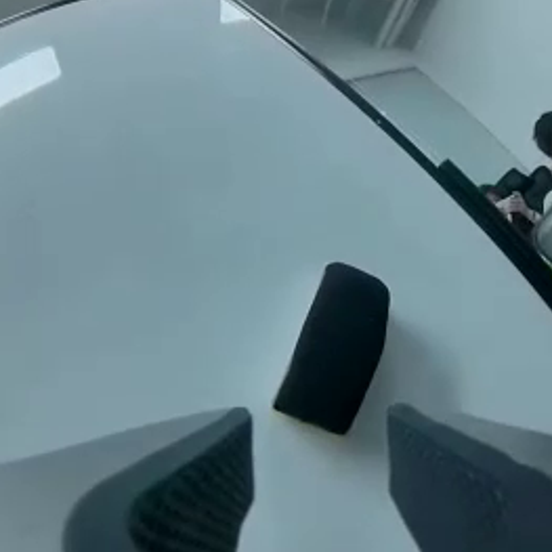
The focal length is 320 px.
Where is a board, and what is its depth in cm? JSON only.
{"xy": [34, 200], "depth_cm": 19.8}
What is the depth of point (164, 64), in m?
0.308
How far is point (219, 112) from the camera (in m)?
0.297
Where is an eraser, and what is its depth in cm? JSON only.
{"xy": [334, 347], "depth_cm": 18.8}
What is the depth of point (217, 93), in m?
0.309
